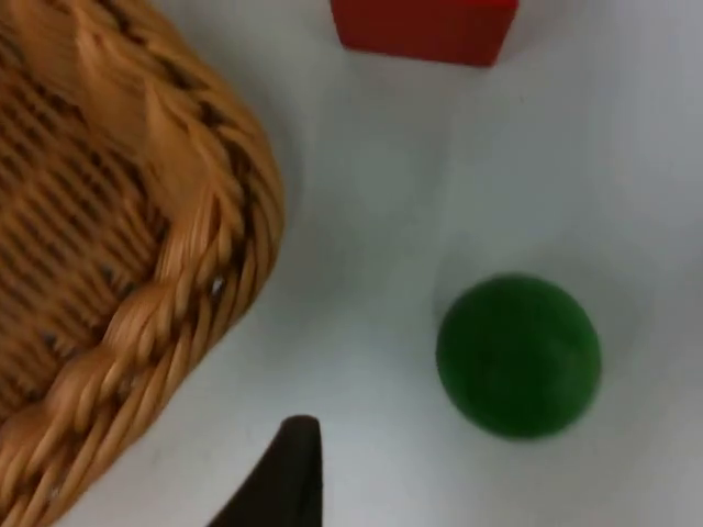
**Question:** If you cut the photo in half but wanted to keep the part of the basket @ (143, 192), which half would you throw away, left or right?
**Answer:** right

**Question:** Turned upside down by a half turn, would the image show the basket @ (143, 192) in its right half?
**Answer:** yes

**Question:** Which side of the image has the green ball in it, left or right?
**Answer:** right

